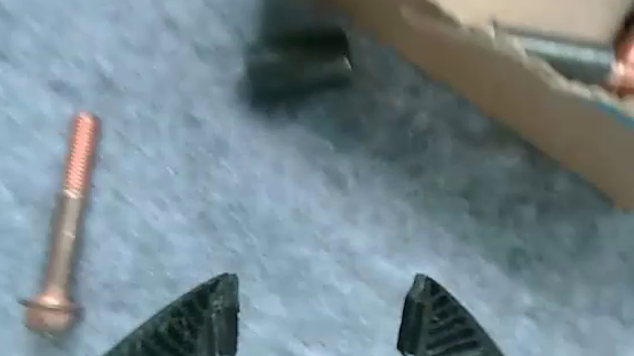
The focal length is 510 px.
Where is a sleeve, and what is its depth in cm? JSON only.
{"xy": [299, 60], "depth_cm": 16.8}
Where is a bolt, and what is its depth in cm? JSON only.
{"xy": [62, 226], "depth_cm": 18.0}
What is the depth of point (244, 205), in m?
0.18
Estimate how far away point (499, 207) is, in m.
0.17
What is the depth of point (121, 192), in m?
0.18
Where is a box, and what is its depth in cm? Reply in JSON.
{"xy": [497, 88], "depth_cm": 15.1}
